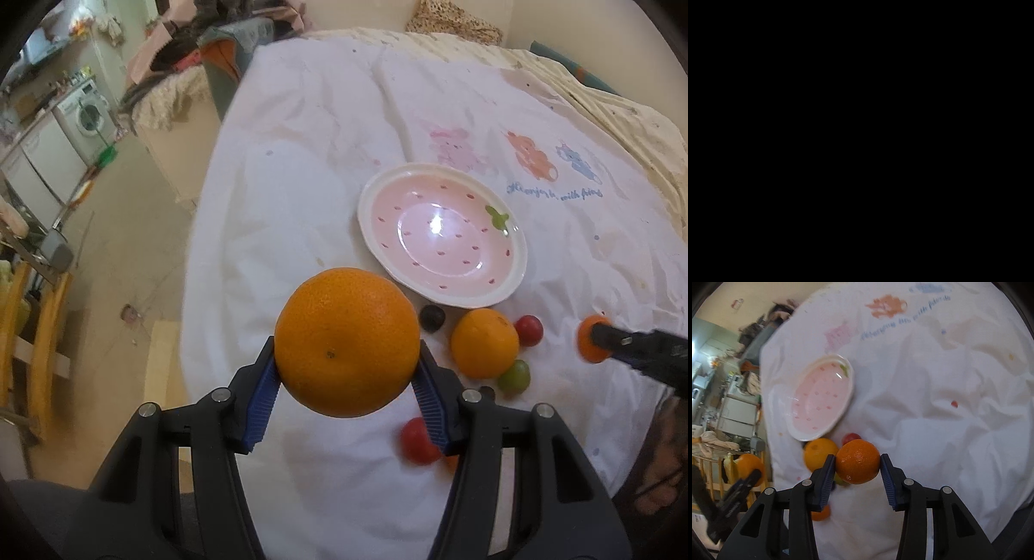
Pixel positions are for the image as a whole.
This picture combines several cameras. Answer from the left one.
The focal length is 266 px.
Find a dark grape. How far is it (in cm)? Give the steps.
Pixel: (431, 318)
Edge pixels: (422, 307), (442, 327)
Size in the image = √((442 − 422)² + (327 − 307)²) = 28 px
True size ≈ 2.5 cm
Depth = focal length × true size / size in the image = 266 × 2.5 / 28 = 23.8 cm
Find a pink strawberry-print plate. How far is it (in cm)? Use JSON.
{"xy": [443, 235], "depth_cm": 28.7}
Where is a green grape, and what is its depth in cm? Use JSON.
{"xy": [514, 376], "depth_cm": 18.5}
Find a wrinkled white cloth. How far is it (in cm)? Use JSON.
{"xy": [301, 206], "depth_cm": 27.3}
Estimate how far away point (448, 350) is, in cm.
21.3
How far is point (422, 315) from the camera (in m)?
0.22
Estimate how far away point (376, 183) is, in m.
0.29
